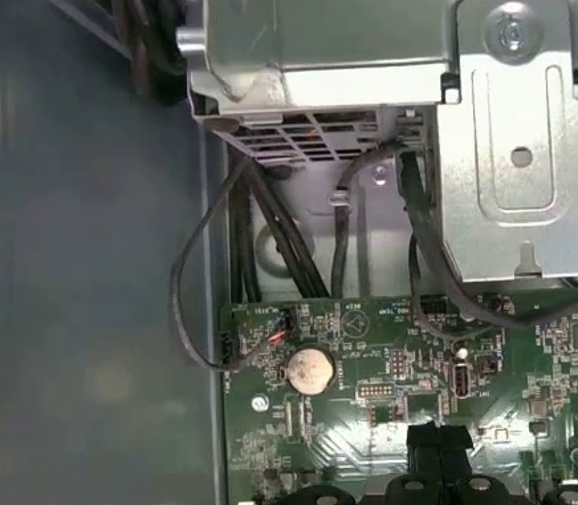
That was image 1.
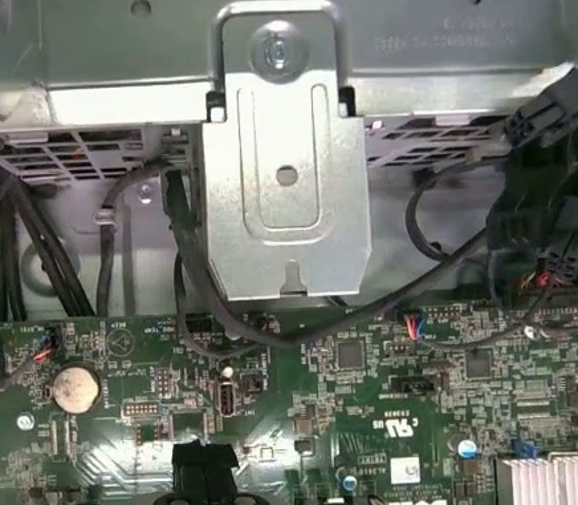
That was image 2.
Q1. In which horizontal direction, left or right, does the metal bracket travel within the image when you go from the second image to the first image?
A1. right

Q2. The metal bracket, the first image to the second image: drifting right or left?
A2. left

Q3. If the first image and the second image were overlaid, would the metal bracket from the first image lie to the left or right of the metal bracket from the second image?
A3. right

